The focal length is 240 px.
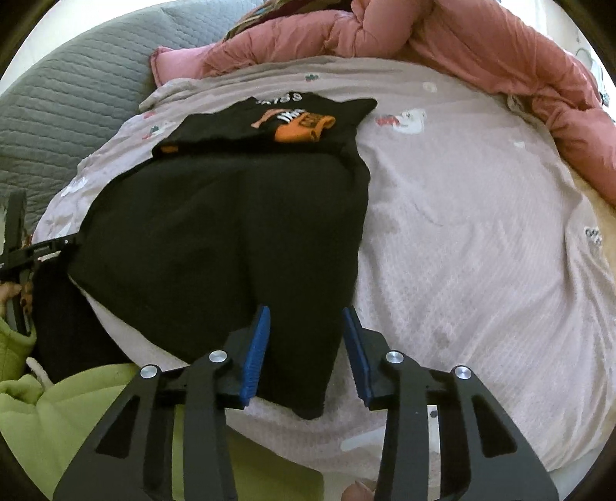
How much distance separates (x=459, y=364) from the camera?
0.352 feet

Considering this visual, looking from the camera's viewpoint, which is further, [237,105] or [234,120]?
[237,105]

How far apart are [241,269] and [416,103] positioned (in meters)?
0.419

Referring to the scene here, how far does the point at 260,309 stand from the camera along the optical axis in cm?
11.3

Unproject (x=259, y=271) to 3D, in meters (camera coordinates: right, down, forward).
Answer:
(-0.031, 0.012, 0.157)

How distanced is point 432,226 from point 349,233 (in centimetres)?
7.6

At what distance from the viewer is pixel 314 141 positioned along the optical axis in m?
0.269

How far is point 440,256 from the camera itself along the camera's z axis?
0.156 metres

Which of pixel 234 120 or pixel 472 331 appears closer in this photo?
pixel 472 331

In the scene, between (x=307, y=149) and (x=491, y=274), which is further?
(x=307, y=149)

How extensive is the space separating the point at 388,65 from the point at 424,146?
0.387 meters

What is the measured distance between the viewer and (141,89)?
0.626 meters

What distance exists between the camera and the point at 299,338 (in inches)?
5.11

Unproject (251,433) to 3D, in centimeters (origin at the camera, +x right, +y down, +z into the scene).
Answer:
(-3.6, 11.9, 12.0)

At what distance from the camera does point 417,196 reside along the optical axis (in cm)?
19.6

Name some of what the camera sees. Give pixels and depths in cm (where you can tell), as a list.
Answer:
- bunched pink duvet (501, 50)
- black T-shirt (231, 231): 18.6 cm
- grey quilted backrest (69, 108)
- mauve bedspread (481, 251): 15.1 cm

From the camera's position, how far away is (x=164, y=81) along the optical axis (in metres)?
0.631

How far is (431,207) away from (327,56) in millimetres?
585
